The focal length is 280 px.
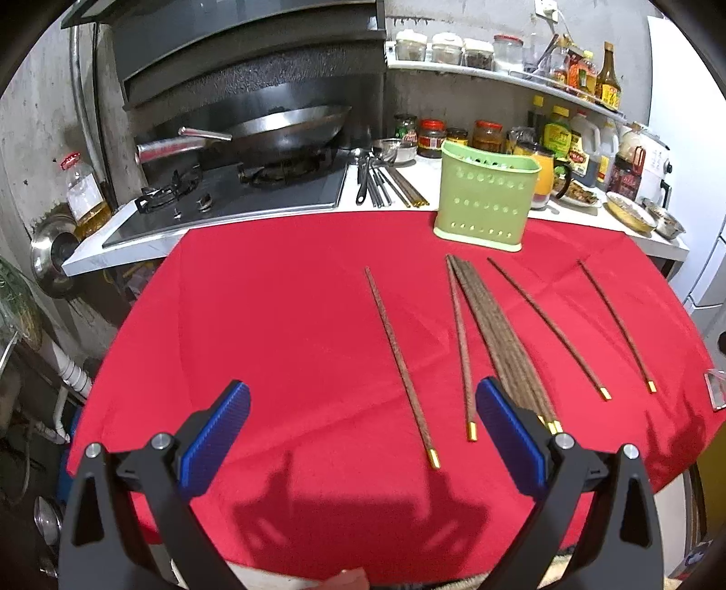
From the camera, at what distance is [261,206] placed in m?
0.508

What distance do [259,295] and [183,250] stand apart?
0.782 ft

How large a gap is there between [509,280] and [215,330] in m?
0.374

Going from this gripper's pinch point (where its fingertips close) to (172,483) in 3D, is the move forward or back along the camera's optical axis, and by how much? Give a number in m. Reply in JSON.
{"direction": "back", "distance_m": 0.083}

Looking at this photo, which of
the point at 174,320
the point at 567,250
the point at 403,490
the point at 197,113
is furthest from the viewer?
the point at 197,113

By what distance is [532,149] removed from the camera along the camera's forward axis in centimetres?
40.5

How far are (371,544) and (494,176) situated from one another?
1.358 feet

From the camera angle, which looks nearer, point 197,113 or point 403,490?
point 403,490

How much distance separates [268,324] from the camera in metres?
0.301

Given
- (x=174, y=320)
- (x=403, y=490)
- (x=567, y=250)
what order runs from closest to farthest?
(x=403, y=490) → (x=174, y=320) → (x=567, y=250)

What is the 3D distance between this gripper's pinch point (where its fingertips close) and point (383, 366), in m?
0.132

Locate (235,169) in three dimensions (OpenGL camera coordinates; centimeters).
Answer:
(-39.5, 42.3, -73.2)

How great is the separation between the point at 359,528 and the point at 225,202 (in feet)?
2.095

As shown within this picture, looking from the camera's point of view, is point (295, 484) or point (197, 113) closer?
point (295, 484)

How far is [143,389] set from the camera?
0.783 feet

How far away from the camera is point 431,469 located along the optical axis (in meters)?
0.188

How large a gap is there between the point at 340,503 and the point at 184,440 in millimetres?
158

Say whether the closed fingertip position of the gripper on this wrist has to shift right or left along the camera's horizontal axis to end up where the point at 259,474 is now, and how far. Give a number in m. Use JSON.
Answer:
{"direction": "left", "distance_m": 0.084}

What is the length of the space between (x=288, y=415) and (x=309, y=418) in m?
0.019

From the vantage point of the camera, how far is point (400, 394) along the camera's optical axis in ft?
0.780

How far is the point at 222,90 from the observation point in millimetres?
591

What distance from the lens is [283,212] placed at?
1.609 ft

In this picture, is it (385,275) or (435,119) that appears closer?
(385,275)

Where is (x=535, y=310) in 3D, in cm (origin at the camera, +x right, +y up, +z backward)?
(21.1, -0.6, -29.5)

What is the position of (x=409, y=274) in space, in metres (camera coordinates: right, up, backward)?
(0.059, 0.040, -0.348)

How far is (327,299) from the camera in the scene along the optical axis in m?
0.325

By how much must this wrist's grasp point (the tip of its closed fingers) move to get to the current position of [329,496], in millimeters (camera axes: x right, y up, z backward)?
(-25, -111, -46)
